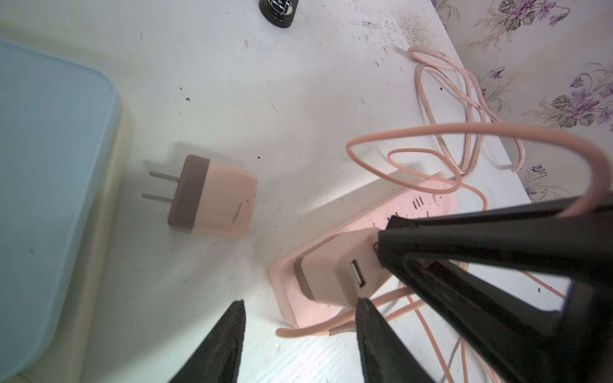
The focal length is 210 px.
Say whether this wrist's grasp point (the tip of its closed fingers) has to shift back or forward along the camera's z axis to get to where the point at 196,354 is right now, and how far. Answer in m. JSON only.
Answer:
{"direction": "back", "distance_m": 0.030}

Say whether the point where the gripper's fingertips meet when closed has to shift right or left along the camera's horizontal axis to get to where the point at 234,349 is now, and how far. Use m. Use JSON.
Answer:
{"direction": "left", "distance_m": 0.026}

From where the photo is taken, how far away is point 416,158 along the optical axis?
0.282 metres

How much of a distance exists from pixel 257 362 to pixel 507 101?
653mm

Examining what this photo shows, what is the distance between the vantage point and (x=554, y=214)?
6.9cm

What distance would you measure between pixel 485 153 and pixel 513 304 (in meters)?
0.403

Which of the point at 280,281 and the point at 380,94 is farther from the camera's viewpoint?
the point at 380,94

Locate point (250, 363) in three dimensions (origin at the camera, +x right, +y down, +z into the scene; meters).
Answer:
(-0.033, 0.104, 0.137)

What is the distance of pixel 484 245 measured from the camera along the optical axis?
0.218ft

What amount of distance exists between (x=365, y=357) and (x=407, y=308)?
0.139 meters

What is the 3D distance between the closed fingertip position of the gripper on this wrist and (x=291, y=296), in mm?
40

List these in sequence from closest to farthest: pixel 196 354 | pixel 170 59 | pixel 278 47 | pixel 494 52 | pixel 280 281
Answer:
1. pixel 196 354
2. pixel 280 281
3. pixel 170 59
4. pixel 278 47
5. pixel 494 52

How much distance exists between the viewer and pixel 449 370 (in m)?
0.214

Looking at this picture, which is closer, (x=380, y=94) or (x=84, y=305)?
(x=84, y=305)

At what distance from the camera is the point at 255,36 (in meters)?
0.208

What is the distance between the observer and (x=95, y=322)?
110mm

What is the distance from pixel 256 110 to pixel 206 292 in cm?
13.6

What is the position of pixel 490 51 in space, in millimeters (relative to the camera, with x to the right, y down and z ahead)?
(412, -282, 472)

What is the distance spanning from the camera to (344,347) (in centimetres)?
16.8

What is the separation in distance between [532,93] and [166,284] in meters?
0.681

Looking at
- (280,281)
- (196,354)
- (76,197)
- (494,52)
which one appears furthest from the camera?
(494,52)

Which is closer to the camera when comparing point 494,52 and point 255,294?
point 255,294

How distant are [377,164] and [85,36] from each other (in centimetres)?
25.7

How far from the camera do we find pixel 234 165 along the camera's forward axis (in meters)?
0.164

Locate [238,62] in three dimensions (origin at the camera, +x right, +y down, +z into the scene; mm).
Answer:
(-57, -105, 191)

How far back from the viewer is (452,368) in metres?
0.216

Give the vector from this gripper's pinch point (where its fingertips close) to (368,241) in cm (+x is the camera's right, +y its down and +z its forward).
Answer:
(3.4, -2.5, 1.8)
